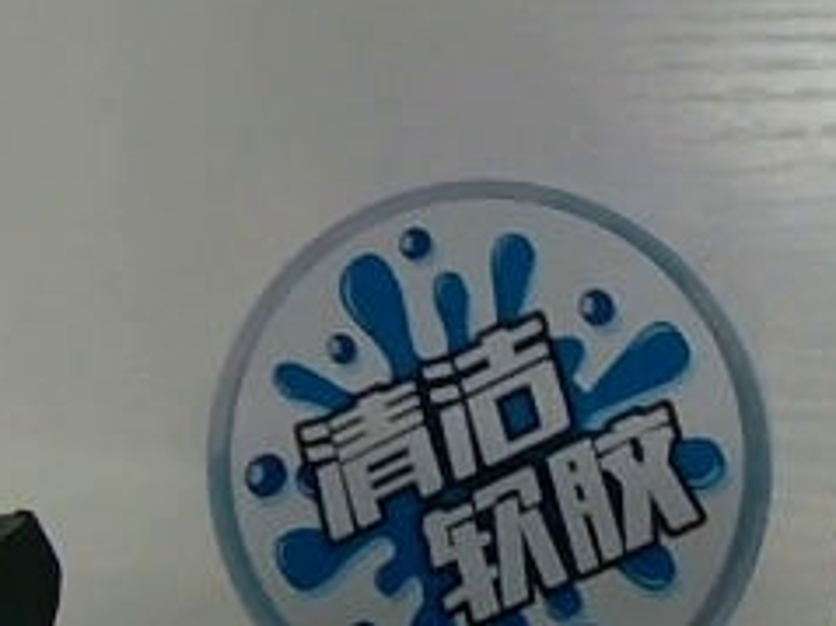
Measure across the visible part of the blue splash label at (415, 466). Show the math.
Physical span ≈ 9.2 cm
Edges: (211, 466), (767, 466)
Span in pixels = 767 - 211 = 556 px
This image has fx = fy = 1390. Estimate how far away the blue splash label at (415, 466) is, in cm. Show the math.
Distance from the camera = focal length · physical span / span in pixels = 1390 · 9.2 / 556 = 23.0 cm
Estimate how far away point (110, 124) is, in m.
0.236
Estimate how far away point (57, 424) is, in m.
0.238
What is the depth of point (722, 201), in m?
0.219
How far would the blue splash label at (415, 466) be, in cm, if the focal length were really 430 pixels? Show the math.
Distance from the camera = focal length · physical span / span in pixels = 430 · 9.2 / 556 = 7.1 cm
